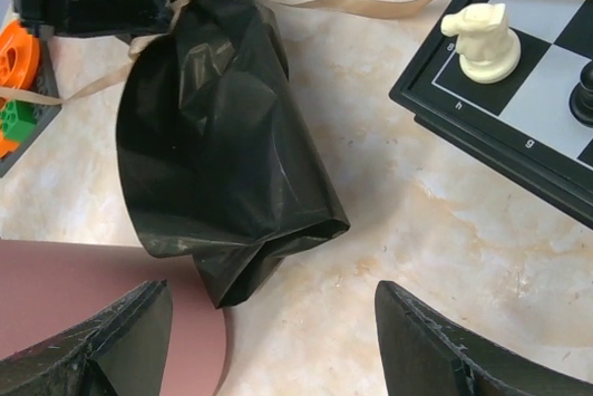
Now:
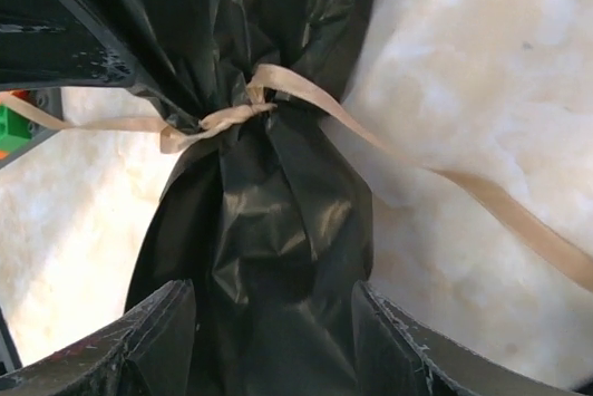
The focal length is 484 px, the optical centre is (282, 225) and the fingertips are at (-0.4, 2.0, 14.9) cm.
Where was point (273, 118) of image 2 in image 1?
out of view
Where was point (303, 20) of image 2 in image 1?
out of view
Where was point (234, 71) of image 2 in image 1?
out of view
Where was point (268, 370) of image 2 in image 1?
[230, 157]
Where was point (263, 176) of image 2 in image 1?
[202, 26]
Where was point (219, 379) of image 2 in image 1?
[192, 167]
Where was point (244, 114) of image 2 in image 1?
out of view
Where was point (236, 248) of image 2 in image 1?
[191, 83]
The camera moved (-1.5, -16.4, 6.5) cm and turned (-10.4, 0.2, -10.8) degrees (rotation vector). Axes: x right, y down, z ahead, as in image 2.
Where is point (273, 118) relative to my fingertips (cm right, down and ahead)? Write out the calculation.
In image 1: out of view, so can't triangulate
Estimated depth ≈ 20.8 cm
Right of the camera = (x - centre x) · depth / focal length = (273 - 282) · 20.8 / 484 = -0.4 cm
Down from the camera = (y - centre y) · depth / focal length = (118 - 225) · 20.8 / 484 = -4.6 cm
From the fingertips = (right, down, depth) - fingertips = (-0.4, -4.6, 20.8) - (-0.4, 2.0, 14.9) = (0.0, -6.6, 5.9) cm
Is that point where the fingertips would close? no
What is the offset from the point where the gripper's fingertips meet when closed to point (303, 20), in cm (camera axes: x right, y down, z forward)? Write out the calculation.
In image 1: out of view, so can't triangulate
Estimated depth ≈ 21.6 cm
Right of the camera = (x - centre x) · depth / focal length = (303 - 282) · 21.6 / 484 = 0.9 cm
Down from the camera = (y - centre y) · depth / focal length = (20 - 225) · 21.6 / 484 = -9.1 cm
From the fingertips = (right, down, depth) - fingertips = (0.9, -9.1, 21.6) - (-0.4, 2.0, 14.9) = (1.3, -11.1, 6.7) cm
Is that point where the fingertips would close? no
